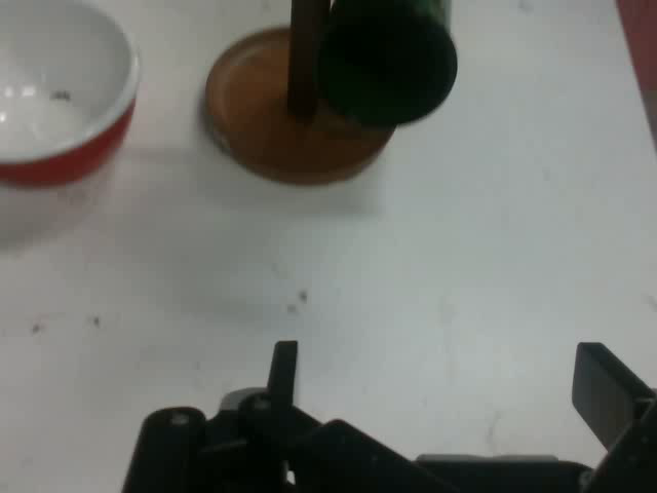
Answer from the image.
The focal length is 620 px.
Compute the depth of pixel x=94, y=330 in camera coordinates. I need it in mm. 384 mm.
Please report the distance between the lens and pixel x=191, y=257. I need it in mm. 414 mm.
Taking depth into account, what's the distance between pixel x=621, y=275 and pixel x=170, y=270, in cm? 30.7 cm.
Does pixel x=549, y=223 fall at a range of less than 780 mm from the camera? Yes.
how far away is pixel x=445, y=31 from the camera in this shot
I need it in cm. 35.7 cm.
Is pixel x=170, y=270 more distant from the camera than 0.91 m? No.
